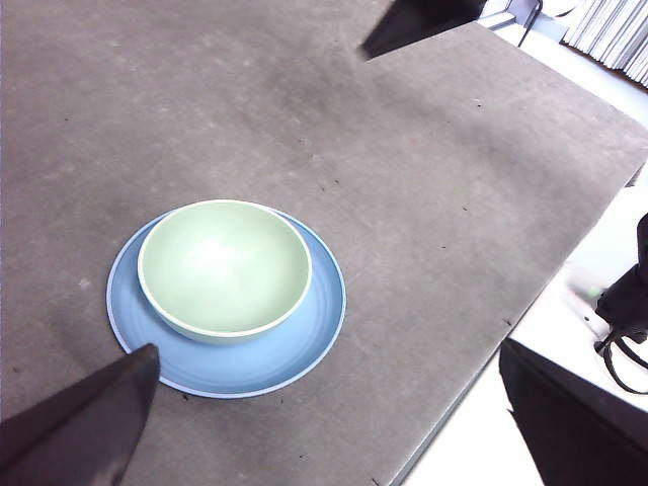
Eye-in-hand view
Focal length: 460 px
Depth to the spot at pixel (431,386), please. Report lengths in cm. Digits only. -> 41
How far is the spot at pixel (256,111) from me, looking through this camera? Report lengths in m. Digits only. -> 0.61
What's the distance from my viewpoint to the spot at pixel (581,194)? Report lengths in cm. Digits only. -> 66
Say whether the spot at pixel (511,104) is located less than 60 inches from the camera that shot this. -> Yes.
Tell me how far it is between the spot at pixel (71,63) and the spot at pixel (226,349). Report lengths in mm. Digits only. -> 442
